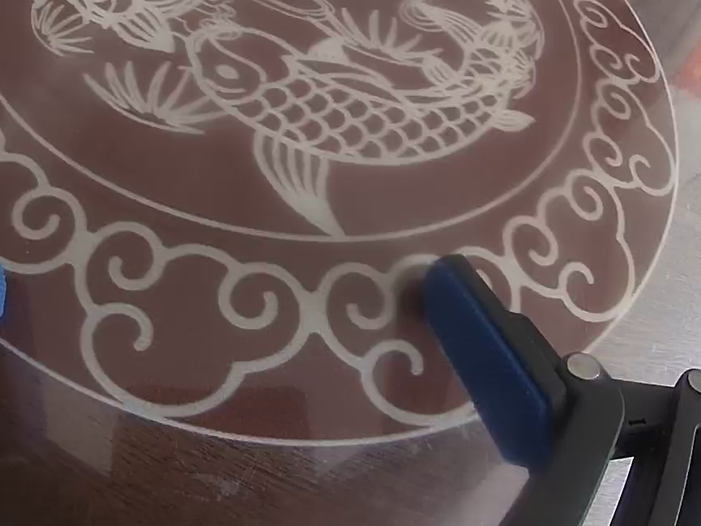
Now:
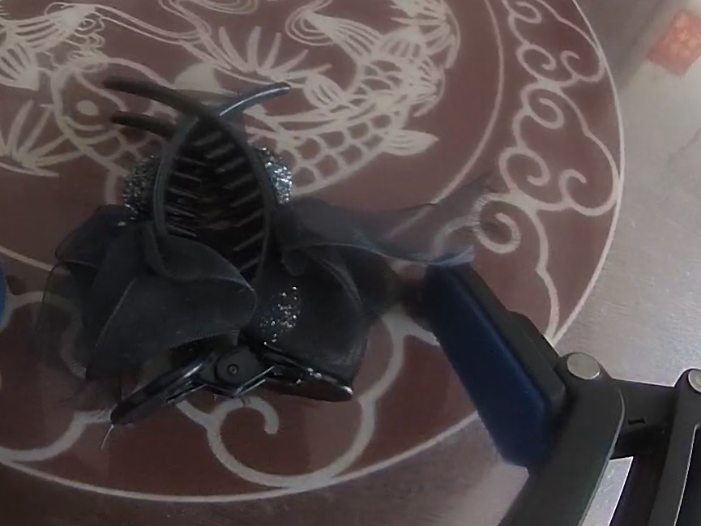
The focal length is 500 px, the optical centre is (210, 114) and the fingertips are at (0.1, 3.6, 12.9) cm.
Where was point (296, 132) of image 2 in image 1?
[420, 105]
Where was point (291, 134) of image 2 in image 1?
[416, 106]
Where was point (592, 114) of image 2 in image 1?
[652, 110]
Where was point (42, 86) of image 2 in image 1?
[178, 49]
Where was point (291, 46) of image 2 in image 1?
[407, 30]
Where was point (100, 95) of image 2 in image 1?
[238, 60]
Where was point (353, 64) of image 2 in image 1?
[461, 49]
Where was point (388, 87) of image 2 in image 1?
[491, 72]
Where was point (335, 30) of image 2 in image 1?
[442, 19]
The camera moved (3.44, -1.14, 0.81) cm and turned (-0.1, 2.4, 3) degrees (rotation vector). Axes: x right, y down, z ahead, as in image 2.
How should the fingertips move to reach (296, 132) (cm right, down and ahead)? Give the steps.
Same point in image 1: (420, 105)
Lens distortion: too large to triangulate
Estimated depth: about 14.0 cm
Right of the camera = (x - centre x) * depth / focal length = (296 - 210) * 14.0 / 500 = 2.4 cm
Down from the camera = (y - centre y) * depth / focal length = (132 - 114) * 14.0 / 500 = 0.5 cm
From the fingertips = (right, down, depth) - fingertips = (2.4, 0.5, 14.0) - (0.1, 3.6, 12.9) = (2.3, -3.1, 1.1) cm
Would closing now pinch that exact spot? no
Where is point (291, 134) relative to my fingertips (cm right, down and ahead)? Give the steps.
Same point in image 1: (416, 106)
Lens distortion: too large to triangulate
Estimated depth: about 13.9 cm
Right of the camera = (x - centre x) * depth / focal length = (291 - 210) * 13.9 / 500 = 2.3 cm
Down from the camera = (y - centre y) * depth / focal length = (134 - 114) * 13.9 / 500 = 0.6 cm
From the fingertips = (right, down, depth) - fingertips = (2.3, 0.6, 13.9) - (0.1, 3.6, 12.9) = (2.2, -3.0, 1.0) cm
Would closing now pinch that exact spot? no
